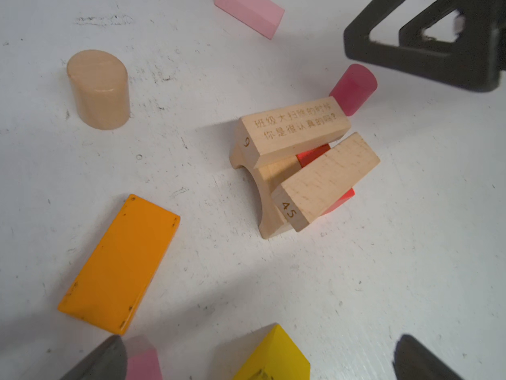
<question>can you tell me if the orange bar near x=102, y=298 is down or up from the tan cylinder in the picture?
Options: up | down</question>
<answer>down</answer>
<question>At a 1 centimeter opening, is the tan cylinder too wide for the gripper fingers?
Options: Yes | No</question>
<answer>Yes</answer>
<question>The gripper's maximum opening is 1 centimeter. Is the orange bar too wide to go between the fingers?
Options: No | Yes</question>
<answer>Yes</answer>
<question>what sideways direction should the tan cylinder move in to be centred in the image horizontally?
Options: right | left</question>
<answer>right</answer>
